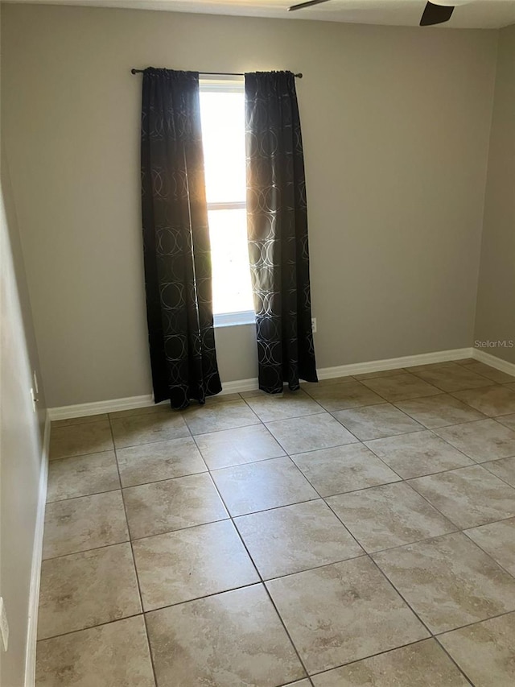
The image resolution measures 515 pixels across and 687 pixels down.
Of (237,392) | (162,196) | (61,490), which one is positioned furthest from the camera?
(237,392)

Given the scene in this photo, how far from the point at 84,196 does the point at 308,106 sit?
5.06ft

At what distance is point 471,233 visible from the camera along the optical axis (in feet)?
13.5

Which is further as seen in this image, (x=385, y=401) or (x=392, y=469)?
(x=385, y=401)

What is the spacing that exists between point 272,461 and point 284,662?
1256 millimetres

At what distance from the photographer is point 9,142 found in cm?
300

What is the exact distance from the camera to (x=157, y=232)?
3285mm

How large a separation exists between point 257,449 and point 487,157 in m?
2.79

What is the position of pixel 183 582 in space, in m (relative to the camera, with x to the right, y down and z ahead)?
(-0.28, 0.91, 2.04)

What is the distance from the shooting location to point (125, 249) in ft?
11.1

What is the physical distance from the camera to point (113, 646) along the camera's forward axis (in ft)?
5.83

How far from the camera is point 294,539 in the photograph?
227cm

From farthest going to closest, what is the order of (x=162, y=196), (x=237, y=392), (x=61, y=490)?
(x=237, y=392) → (x=162, y=196) → (x=61, y=490)

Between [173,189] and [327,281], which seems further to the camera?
[327,281]

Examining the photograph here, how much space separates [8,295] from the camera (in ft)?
7.75

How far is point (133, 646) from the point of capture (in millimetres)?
1776

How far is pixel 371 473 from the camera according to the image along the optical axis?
2750 millimetres

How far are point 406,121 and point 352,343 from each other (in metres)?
1.61

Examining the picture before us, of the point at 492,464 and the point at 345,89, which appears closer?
the point at 492,464

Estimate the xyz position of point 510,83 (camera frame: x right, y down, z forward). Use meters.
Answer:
(1.75, -1.80, 3.71)

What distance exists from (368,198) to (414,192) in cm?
38

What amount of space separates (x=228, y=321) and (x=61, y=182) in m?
1.38

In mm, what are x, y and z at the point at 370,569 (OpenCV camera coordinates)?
(439, 875, 2086)
